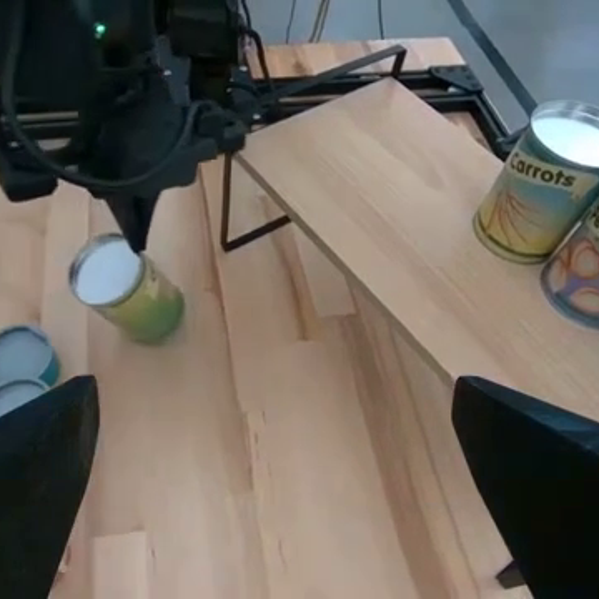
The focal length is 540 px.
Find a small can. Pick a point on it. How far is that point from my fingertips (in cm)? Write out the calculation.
Where the fingertips would meet: at (283, 396), depth ≈ 10.9 cm
Small can: at (117, 282), depth ≈ 44.8 cm
Forward = object depth - fingertip depth = 44.8 - 10.9 = 33.9 cm
Right of the fingertips ≈ -10.6 cm
Down from the fingertips ≈ -3.7 cm
Total distance = sqrt(forward^2 + right^2 + down^2) = sqrt(33.9^2 + (-10.6)^2 + (-3.7)^2) = 35.7 cm
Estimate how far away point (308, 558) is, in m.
0.43
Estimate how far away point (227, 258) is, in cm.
59.5
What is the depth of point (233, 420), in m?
0.49
